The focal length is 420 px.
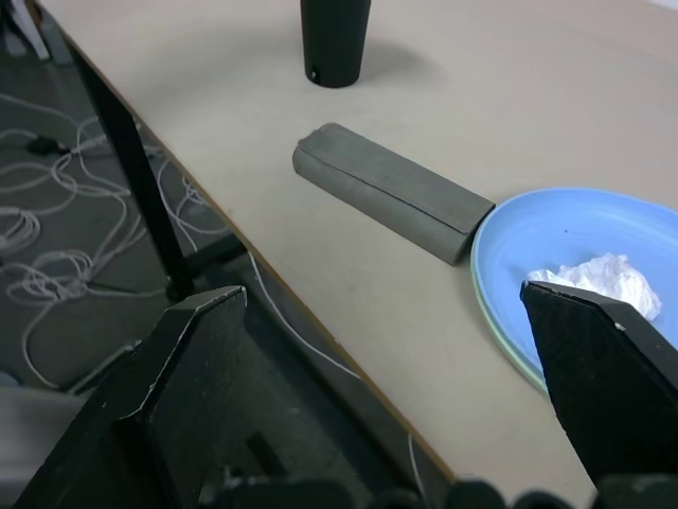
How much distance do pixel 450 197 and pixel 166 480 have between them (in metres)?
0.26

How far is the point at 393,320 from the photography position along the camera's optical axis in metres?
0.26

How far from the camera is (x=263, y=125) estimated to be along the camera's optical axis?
0.38 m

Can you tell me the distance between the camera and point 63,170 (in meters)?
1.30

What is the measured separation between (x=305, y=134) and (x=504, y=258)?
201 mm

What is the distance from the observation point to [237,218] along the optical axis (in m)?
0.30

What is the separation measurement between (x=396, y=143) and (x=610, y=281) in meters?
0.20

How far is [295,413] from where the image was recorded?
85.3cm

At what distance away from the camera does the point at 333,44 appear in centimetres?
38.7

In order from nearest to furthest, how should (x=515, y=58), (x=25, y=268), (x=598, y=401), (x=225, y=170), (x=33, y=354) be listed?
(x=598, y=401) → (x=225, y=170) → (x=515, y=58) → (x=33, y=354) → (x=25, y=268)

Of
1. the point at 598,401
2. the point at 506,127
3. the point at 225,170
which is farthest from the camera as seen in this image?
the point at 506,127

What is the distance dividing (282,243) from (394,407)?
13.3cm

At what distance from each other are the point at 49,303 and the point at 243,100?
2.942 ft

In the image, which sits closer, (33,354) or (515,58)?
(515,58)

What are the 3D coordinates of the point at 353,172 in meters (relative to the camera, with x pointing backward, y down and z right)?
(-0.305, -0.059, 0.011)

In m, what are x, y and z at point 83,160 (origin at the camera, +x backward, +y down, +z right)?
(-1.325, -0.299, -0.822)

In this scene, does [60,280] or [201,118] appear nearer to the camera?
[201,118]

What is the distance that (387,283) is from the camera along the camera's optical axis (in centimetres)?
27.4

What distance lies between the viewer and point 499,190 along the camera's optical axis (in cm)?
33.2

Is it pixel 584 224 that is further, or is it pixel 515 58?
pixel 515 58

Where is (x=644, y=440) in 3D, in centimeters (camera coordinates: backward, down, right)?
(-6.4, 2.9, 4.7)

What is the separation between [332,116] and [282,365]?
0.64 meters

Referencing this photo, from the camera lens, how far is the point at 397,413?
0.732 ft
